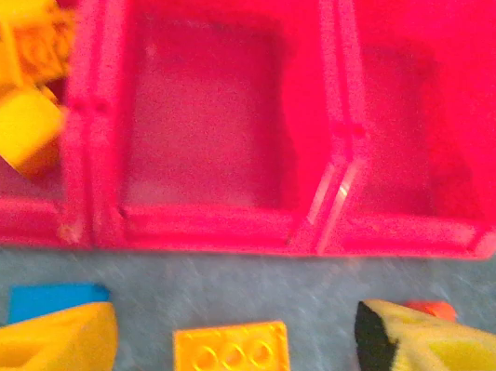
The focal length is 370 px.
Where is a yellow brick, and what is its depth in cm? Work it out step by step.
Location: (21, 124)
Edge pixels: (0, 154), (52, 101)
Span in the image = sqrt((52 - 0)**2 + (154 - 101)**2) = 74 px
Real span ~ 3.8 cm
Distance = focal length * real span / span in the image = 370 * 3.8 / 74 = 19.0 cm
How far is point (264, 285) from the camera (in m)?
0.231
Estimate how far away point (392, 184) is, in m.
0.266
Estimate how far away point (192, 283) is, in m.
0.223
